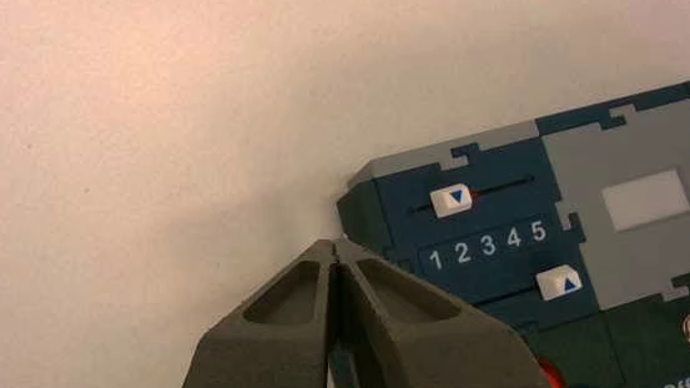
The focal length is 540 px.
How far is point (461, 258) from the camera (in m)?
0.28
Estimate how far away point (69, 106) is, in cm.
37.1
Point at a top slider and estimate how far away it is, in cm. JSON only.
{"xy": [454, 198], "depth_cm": 27.5}
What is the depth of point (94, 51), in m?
0.38
